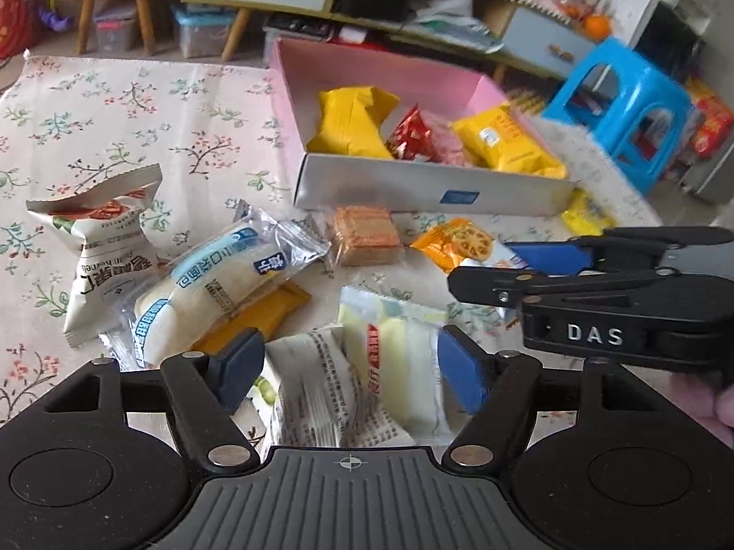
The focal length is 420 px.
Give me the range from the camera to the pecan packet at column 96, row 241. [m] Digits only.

0.164

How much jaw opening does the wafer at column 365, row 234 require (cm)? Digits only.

4.2

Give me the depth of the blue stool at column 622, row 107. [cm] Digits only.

93.9

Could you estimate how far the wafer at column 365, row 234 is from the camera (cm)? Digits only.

25.7

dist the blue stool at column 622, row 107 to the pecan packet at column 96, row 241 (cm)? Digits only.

122.0

